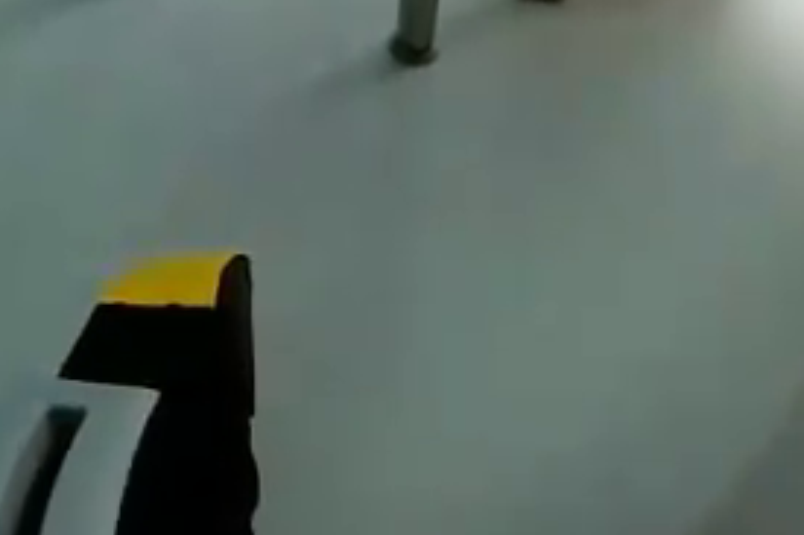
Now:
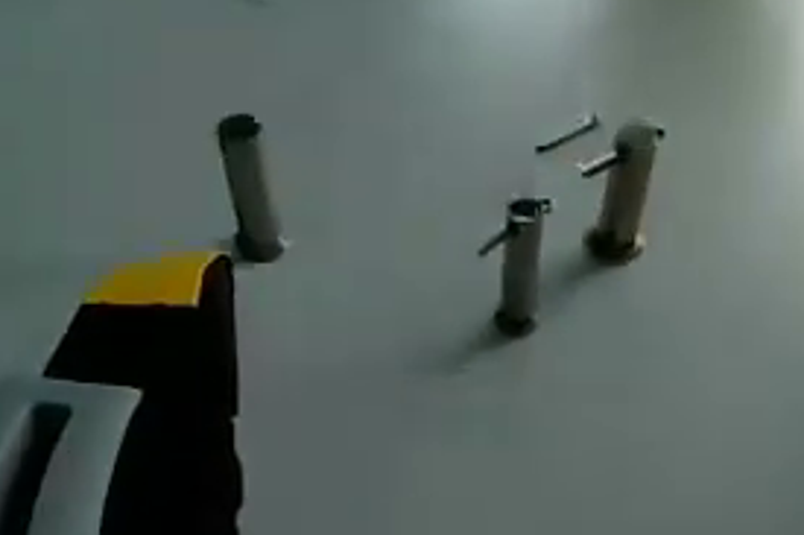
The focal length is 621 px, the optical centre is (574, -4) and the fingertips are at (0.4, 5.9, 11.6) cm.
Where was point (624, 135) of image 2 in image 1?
out of view
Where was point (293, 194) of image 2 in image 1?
out of view
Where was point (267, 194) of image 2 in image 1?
out of view
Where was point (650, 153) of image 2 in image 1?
out of view
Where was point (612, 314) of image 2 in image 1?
[530, 53]
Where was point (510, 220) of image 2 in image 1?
out of view
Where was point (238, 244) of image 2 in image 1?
out of view
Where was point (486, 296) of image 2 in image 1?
[382, 19]
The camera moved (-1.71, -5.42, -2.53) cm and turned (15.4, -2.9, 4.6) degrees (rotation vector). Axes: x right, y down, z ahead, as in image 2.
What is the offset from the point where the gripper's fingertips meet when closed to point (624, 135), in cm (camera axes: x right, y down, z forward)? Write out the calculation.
Match in image 1: out of view, so can't triangulate
Estimated depth ≈ 26.4 cm
Right of the camera = (x − centre x) × depth / focal length = (624 − 574) × 26.4 / 621 = 2.1 cm
Down from the camera = (y − centre y) × depth / focal length = (135 − (-4)) × 26.4 / 621 = 5.9 cm
Offset = (right, down, depth) − fingertips = (2.1, 5.9, 26.4) − (0.4, 5.9, 11.6) = (1.7, 0.0, 14.8) cm
Is that point where the fingertips would close? no
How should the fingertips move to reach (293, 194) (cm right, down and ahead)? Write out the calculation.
Match in image 1: out of view, so can't triangulate
Estimated depth ≈ 27.7 cm
Right of the camera ≈ -14.1 cm
Down from the camera ≈ 9.9 cm
Offset = (right, down, depth) − fingertips = (-14.1, 9.9, 27.7) − (0.4, 5.9, 11.6) = (-14.5, 4.0, 16.1) cm
Is that point where the fingertips would close? no
